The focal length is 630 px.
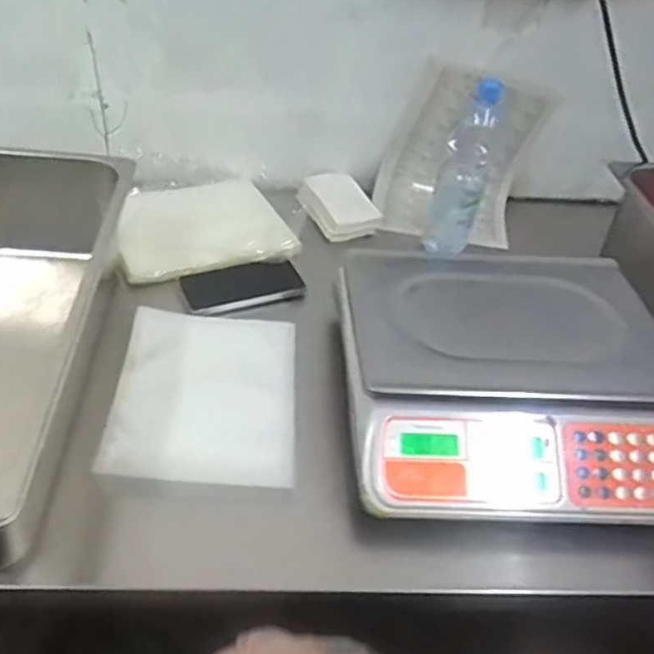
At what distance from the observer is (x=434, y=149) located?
3.304 ft

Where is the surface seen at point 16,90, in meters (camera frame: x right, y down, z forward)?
(-0.428, -0.322, 0.846)

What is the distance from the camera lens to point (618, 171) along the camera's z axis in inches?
34.09

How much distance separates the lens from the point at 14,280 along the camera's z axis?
30.92 inches

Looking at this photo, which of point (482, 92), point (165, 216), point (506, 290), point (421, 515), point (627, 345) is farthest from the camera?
point (165, 216)

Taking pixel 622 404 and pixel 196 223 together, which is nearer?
pixel 622 404

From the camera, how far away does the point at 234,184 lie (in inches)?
39.00

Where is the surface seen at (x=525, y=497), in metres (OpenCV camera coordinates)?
(0.178, 0.158, 0.591)

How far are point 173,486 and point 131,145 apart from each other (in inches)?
22.20

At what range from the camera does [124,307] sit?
782mm

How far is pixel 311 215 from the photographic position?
0.954 meters

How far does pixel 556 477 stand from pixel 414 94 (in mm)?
575

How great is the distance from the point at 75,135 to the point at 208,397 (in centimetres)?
47.9

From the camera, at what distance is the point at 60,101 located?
867 millimetres

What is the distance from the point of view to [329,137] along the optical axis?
0.973m

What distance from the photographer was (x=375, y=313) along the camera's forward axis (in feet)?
2.071

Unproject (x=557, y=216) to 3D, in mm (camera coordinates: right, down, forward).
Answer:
(350, -166, 1042)

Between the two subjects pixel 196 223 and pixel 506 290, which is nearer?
pixel 506 290

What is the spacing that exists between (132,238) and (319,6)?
38.5cm

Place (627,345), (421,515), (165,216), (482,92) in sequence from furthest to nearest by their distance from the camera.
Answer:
(165,216) > (482,92) > (627,345) > (421,515)

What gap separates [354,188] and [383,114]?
0.108 meters

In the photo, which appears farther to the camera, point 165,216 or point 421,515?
point 165,216

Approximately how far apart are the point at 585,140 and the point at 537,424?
0.487 meters
